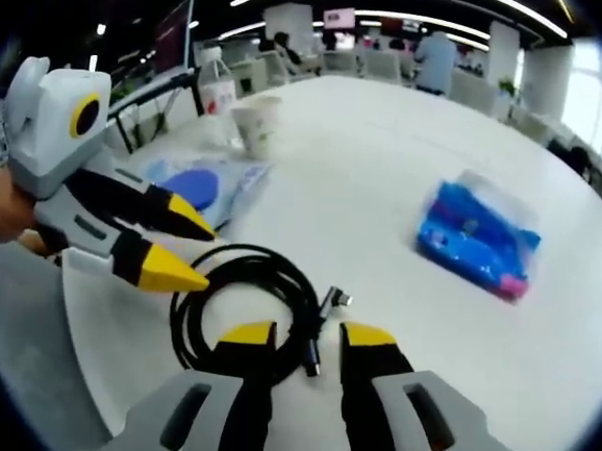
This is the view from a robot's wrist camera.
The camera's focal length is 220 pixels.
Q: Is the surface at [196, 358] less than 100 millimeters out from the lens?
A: No.
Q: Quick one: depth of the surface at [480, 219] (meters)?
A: About 0.157 meters.
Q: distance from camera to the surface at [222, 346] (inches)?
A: Its depth is about 3.0 inches.
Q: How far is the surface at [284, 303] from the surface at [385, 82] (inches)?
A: Roughly 101.5 inches.
